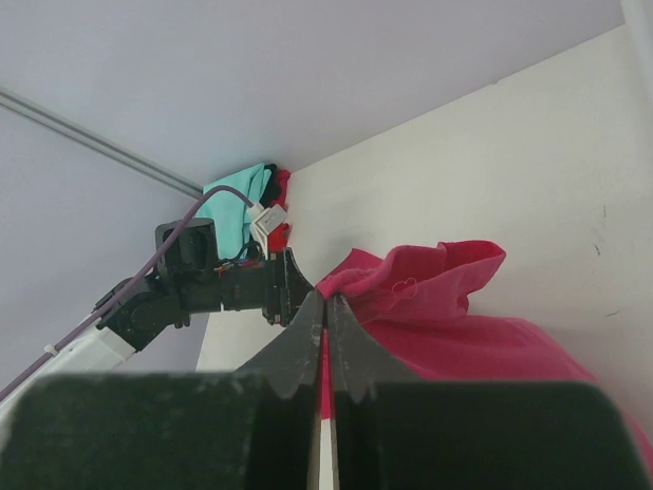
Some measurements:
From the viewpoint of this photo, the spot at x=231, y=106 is 75 cm away.
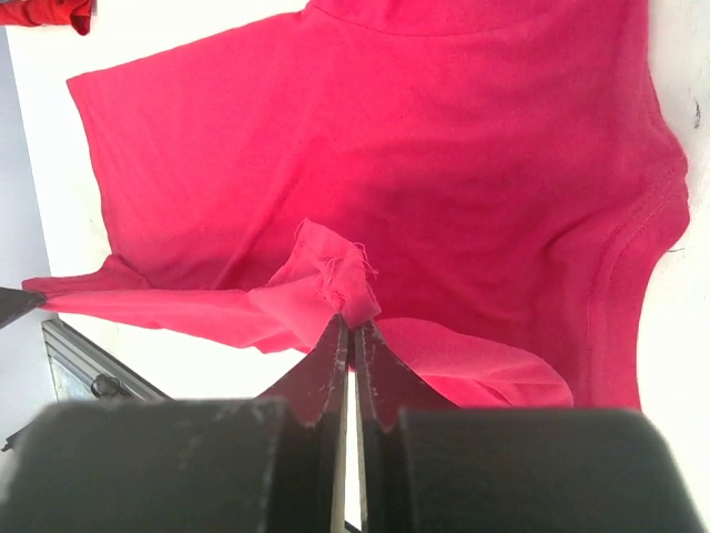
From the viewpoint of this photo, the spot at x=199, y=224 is 46 cm away.
